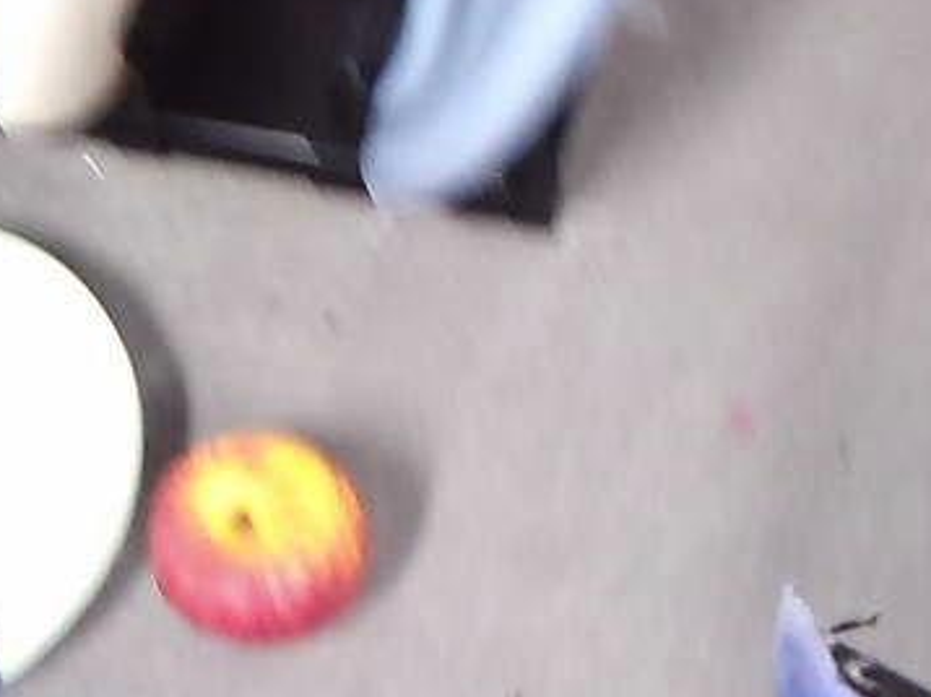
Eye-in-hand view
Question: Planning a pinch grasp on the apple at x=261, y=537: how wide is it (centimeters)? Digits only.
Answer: 7.3

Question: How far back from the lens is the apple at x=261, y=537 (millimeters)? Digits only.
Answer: 377

